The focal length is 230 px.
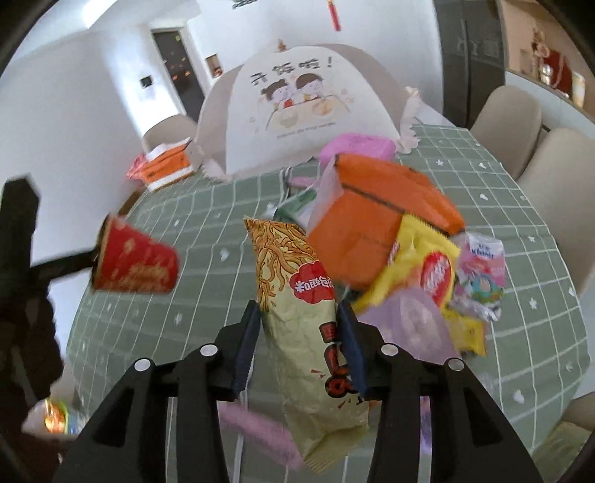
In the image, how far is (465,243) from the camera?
0.220 metres

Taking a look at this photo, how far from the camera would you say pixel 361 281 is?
19.9 centimetres

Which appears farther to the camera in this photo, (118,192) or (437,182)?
(118,192)

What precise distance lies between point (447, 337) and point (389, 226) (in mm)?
110

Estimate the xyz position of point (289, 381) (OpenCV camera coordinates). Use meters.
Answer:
(-0.004, 0.063, 0.097)

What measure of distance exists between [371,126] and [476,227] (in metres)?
0.280

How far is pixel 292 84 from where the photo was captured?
1.248 feet

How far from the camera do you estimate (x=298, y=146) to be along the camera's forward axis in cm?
42.2

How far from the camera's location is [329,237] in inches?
7.88

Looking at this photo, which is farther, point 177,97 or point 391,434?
point 177,97

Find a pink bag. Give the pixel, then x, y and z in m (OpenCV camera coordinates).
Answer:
[356, 147], at (0.068, -0.120, 0.244)

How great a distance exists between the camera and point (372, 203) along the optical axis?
196mm

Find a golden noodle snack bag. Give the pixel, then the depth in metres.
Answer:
[286,253], 0.124 metres

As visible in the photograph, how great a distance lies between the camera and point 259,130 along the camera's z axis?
1.362ft

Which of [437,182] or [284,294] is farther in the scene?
[437,182]

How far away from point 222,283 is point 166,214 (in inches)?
10.69

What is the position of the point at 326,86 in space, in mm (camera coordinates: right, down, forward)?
(56, -329, 375)

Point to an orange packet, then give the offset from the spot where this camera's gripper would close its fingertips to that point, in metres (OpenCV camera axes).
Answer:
(371, 208), offset (0.065, -0.073, 0.068)

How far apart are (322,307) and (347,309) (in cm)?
1.2

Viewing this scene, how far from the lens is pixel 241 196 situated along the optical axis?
0.395 meters

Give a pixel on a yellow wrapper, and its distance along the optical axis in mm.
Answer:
[420, 260], 184 mm
